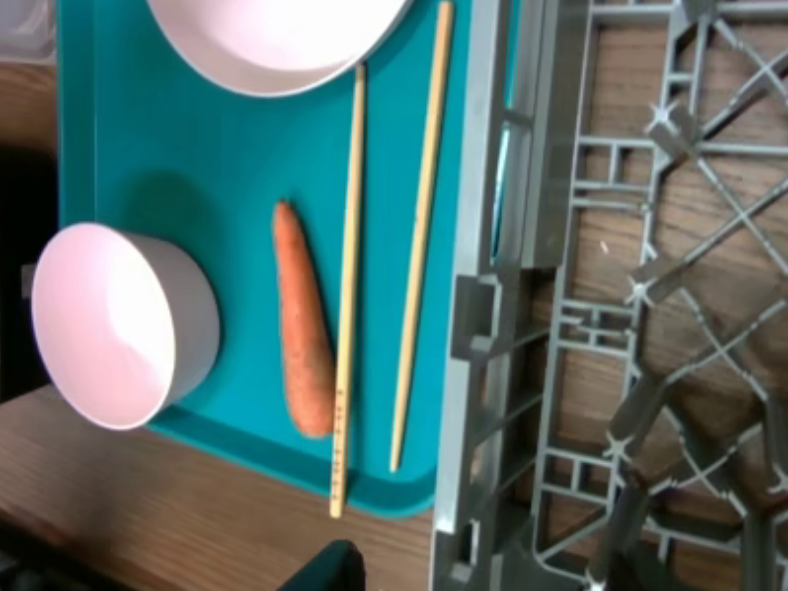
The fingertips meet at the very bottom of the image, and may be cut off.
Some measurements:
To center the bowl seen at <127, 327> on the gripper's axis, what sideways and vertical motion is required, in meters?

0.233 m left, 0.091 m down

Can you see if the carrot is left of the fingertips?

Yes

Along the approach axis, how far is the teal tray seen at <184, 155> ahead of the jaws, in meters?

0.319 m

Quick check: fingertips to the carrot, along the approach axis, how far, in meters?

0.242 m

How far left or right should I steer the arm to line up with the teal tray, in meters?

0.181 m left

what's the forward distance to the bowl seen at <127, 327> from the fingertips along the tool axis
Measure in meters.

0.304 m

